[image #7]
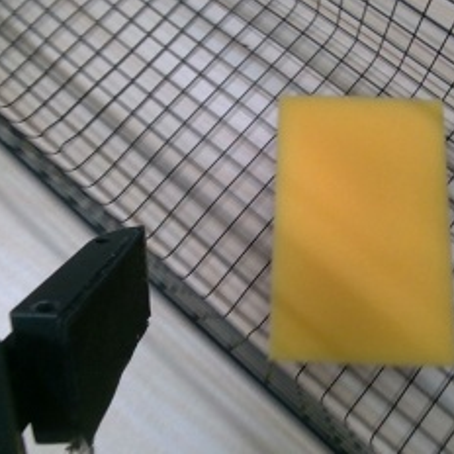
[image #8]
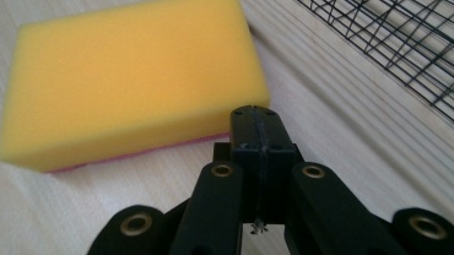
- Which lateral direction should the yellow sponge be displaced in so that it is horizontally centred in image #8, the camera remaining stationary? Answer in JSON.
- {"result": "right"}
